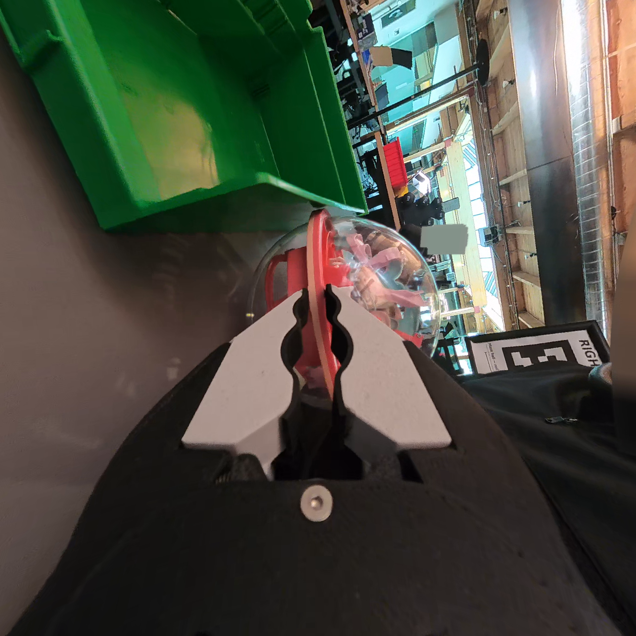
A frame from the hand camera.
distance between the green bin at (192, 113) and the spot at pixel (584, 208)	4.384 m
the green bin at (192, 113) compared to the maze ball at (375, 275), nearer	the maze ball
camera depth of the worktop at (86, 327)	0.127 m
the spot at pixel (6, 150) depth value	0.113 m
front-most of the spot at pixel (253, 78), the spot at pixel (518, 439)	the spot at pixel (518, 439)
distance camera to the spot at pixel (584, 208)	3.063 m
